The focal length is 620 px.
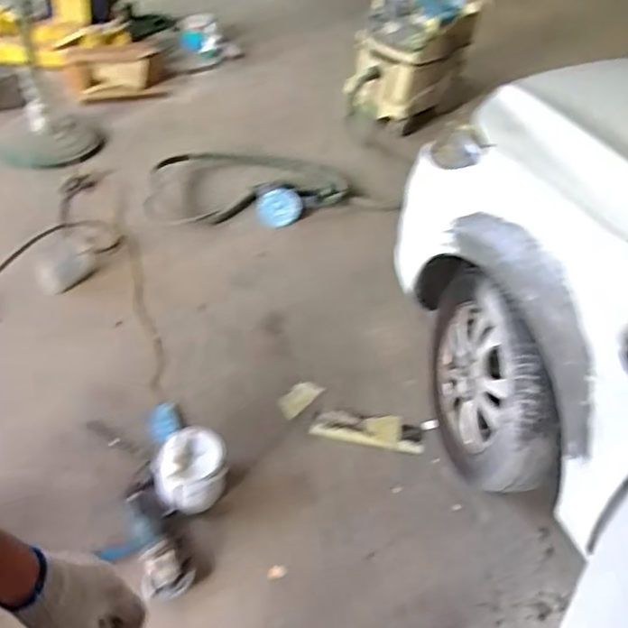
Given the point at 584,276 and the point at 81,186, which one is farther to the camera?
the point at 81,186

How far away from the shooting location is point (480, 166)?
1.442 meters

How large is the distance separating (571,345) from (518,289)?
190mm

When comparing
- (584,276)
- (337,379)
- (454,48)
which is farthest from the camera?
(454,48)

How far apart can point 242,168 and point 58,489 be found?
1.408m

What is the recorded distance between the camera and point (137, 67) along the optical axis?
265.9 cm

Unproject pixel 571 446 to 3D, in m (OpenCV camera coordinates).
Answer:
(0.503, 0.258, 1.212)

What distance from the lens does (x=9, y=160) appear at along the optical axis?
2.327 m

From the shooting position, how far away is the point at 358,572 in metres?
1.395

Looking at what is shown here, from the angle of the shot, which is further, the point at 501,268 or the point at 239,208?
the point at 239,208

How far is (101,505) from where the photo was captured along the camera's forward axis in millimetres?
1415

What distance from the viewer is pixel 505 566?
146.7 centimetres

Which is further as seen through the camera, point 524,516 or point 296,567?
point 524,516

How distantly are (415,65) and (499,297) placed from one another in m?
1.580

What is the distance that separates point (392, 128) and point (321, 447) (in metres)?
1.675

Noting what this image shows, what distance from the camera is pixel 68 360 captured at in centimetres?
176.7

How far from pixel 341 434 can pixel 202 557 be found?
1.586 feet

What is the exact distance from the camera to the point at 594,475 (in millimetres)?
1176

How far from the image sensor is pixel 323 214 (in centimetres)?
227.7

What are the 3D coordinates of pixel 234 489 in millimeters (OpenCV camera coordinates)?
(-195, 429, 1518)

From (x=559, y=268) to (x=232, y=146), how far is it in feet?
6.237

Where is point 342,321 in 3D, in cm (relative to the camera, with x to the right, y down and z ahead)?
(8.8, 2.4, 191.2)

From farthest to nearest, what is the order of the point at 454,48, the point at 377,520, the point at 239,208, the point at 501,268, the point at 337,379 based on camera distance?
the point at 454,48 → the point at 239,208 → the point at 337,379 → the point at 377,520 → the point at 501,268
